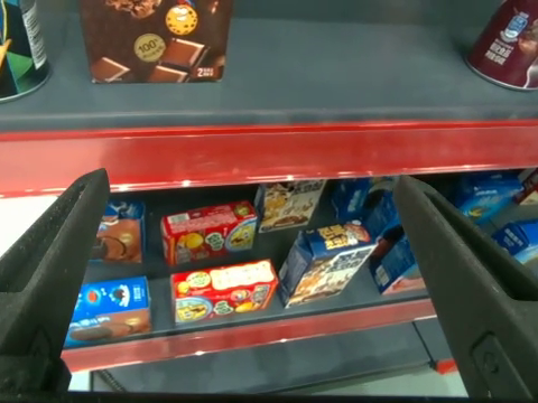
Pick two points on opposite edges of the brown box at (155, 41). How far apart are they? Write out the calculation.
Physical size ≈ 8.6 cm
Opposite edges: (85, 41), (226, 41)
Apparent size = 226 − 85 = 141 px
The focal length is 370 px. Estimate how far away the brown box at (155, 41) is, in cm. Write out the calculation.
Distance from the camera = focal length × physical size ÷ apparent size = 370 × 8.6 ÷ 141 = 22.6 cm
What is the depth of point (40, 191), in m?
0.228
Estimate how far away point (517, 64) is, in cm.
28.1
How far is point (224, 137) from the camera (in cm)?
23.6
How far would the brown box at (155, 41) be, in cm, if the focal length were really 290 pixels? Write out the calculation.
Distance from the camera = focal length × physical size ÷ apparent size = 290 × 8.6 ÷ 141 = 17.7 cm
